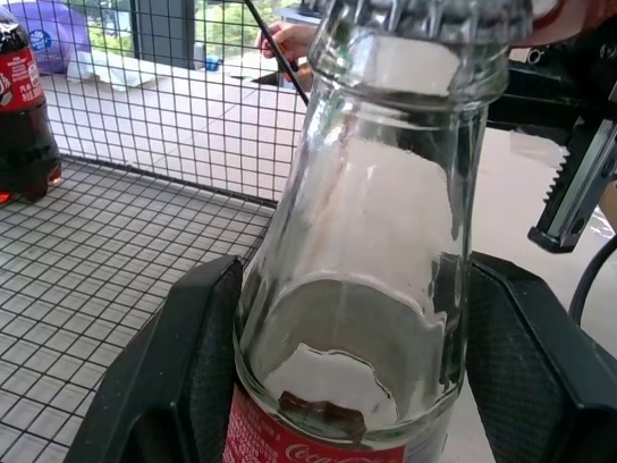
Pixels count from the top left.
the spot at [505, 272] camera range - 8.3 cm
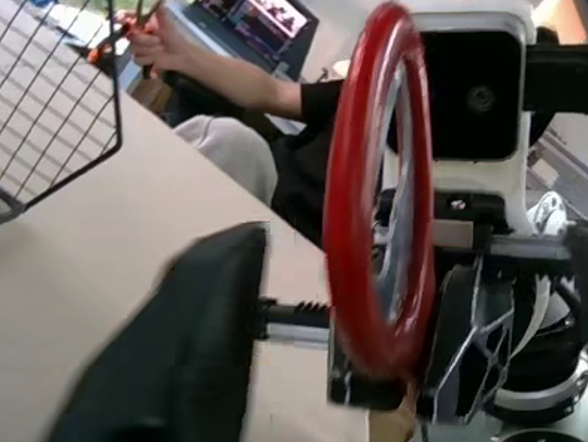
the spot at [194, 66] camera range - 99.2 cm
